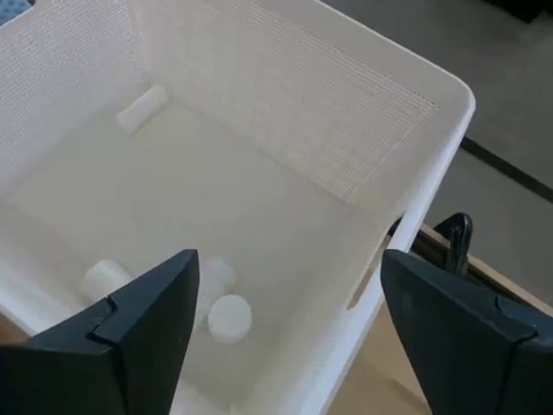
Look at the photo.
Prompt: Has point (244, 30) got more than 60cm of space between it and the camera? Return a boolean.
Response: false

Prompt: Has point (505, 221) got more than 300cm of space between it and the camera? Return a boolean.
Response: false

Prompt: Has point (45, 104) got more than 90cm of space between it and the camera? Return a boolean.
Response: false

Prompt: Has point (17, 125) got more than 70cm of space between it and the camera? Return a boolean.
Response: false

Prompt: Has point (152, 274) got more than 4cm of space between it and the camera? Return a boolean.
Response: true

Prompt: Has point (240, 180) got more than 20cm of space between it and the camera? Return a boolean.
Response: true

